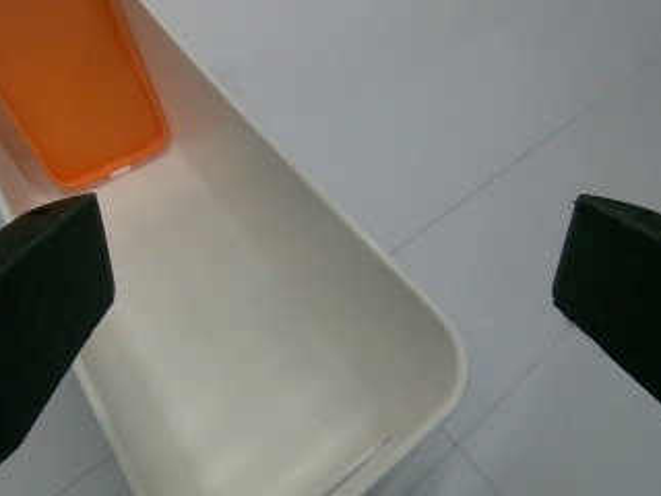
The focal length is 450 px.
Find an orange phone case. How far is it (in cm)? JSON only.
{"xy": [52, 50], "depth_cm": 23.2}
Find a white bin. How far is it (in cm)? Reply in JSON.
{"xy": [271, 366], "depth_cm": 21.9}
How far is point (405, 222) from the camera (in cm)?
26.9
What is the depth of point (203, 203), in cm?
26.5
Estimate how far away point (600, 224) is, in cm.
7.7
